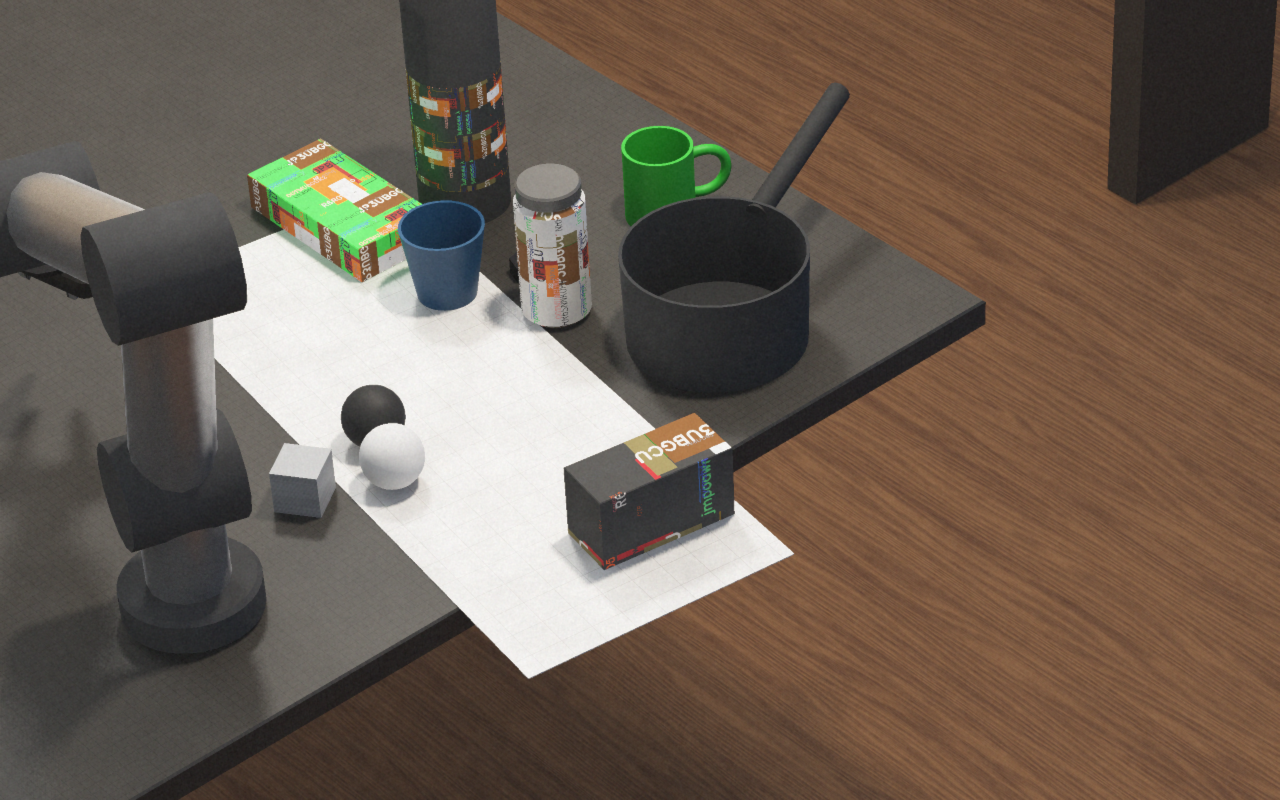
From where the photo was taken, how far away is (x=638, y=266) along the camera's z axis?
3354 mm

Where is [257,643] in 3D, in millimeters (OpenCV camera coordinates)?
(-313, 199, 3046)

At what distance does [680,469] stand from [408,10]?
0.560 metres

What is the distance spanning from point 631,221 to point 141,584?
0.669m

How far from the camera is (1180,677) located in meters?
4.087

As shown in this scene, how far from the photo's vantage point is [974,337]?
4594mm

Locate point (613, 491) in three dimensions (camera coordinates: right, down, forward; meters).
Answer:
(-0.022, 0.075, 3.065)

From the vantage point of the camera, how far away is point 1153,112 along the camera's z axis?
4.731 metres

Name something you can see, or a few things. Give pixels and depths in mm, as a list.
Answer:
- box (649, 491): 3077 mm
- cube (302, 480): 3150 mm

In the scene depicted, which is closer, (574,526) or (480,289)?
(574,526)

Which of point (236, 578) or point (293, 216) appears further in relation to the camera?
point (293, 216)

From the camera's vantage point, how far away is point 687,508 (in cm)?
311.3

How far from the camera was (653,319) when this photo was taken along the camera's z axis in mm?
3259

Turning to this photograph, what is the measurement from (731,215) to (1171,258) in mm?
1466

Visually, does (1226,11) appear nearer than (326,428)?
No

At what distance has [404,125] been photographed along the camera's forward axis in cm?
364.6

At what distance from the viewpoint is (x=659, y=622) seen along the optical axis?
419.7 centimetres

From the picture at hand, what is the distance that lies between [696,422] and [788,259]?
27.8 cm
